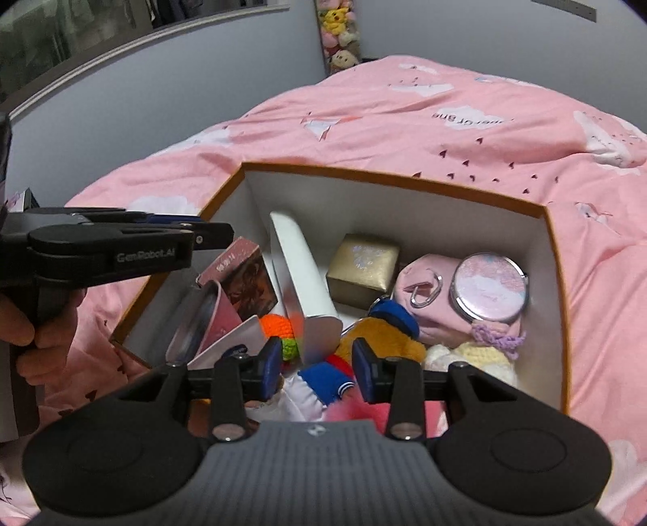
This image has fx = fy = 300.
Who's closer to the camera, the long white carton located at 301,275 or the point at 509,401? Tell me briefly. It's the point at 509,401.
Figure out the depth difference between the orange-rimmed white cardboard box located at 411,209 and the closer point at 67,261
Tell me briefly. Looks like 17.6 cm.
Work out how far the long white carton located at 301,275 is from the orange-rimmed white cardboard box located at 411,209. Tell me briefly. Best guess: 11.6 cm.
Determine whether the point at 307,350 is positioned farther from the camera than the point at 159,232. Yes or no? Yes.
